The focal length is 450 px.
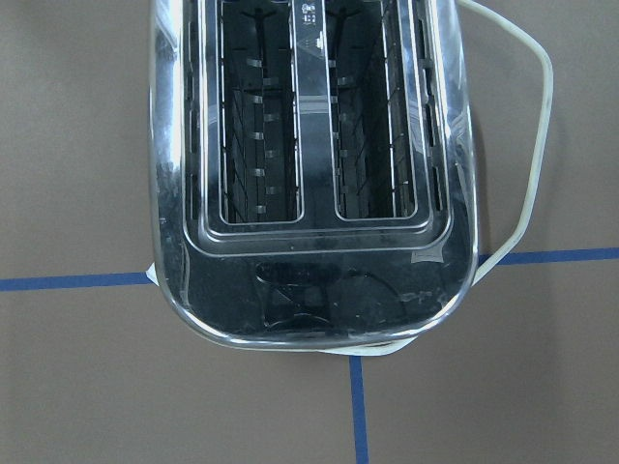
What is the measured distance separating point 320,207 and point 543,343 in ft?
0.939

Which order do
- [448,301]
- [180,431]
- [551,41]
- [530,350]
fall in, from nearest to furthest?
[448,301], [180,431], [530,350], [551,41]

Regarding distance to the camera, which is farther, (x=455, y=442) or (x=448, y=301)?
(x=455, y=442)

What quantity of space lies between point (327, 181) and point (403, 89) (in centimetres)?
6.1

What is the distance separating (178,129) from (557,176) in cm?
35.0

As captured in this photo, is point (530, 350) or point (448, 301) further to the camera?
point (530, 350)

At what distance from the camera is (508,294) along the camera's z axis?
389mm

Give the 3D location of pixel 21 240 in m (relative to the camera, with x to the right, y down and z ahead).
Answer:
(-0.241, 0.005, 0.376)

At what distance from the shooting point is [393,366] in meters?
0.375

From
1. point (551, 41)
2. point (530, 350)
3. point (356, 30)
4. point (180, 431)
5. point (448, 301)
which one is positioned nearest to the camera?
point (448, 301)

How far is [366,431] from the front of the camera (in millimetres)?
366

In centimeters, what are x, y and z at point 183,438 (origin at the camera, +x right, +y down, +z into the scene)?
(-10.1, 16.3, 35.8)

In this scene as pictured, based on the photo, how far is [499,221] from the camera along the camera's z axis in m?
0.399

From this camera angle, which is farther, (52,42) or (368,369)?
(52,42)

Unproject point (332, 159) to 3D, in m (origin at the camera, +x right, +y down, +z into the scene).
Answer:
(0.010, -0.034, 0.207)

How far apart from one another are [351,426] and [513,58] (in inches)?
14.36

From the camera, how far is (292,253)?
20.0cm

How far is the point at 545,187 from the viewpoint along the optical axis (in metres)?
0.406

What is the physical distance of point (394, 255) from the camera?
0.203m

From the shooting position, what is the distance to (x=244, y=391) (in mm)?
365

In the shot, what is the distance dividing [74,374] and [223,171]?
10.04 inches

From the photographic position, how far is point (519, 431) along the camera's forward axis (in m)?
0.372

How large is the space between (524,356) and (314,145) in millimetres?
290
